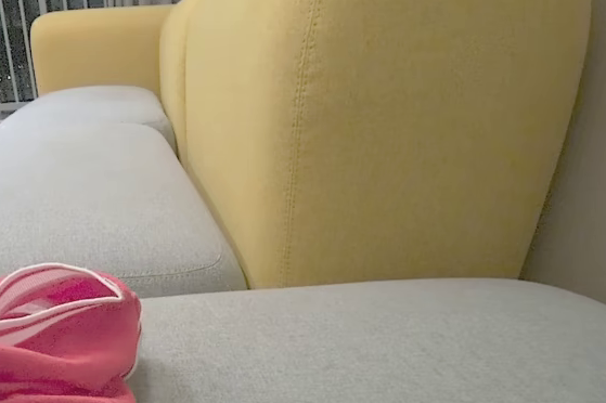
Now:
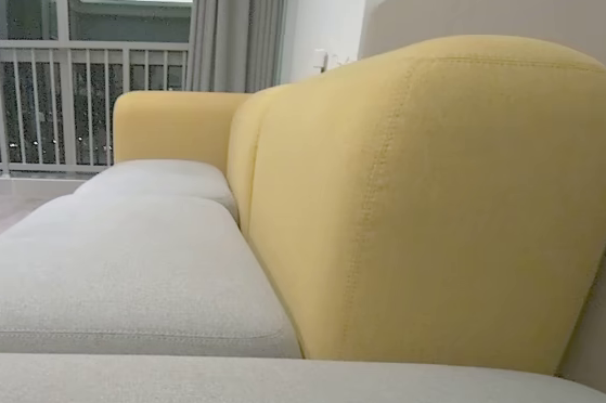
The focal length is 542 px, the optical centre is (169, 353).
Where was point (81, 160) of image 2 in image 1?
[6, 98]
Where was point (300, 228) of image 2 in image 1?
[232, 140]
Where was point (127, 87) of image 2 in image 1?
[43, 10]
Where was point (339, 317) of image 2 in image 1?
[281, 237]
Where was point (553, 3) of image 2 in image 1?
out of view
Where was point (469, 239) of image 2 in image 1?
[417, 132]
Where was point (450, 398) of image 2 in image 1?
[407, 317]
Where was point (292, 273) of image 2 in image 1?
[228, 194]
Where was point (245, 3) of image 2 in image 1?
out of view
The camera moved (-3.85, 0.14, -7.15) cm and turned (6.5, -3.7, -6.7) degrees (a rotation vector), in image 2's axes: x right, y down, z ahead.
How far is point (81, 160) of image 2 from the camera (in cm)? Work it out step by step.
Match in image 1: (6, 98)
Lens distortion: small
With the camera's turn undone = (6, 98) rotated by (-6.5, 3.7, 6.7) degrees = (75, 159)
Disparity in x = 75 - 81 = -6 px, too small to triangulate
Depth by eye ≈ 388.9 cm
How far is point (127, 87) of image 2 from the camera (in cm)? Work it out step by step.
Match in image 1: (43, 10)
Lens distortion: small
With the camera's turn undone = (43, 10) rotated by (-6.5, 3.7, 6.7) degrees = (120, 84)
Disparity in x = 120 - 127 = -7 px, too small to triangulate
Depth by eye ≈ 365.5 cm
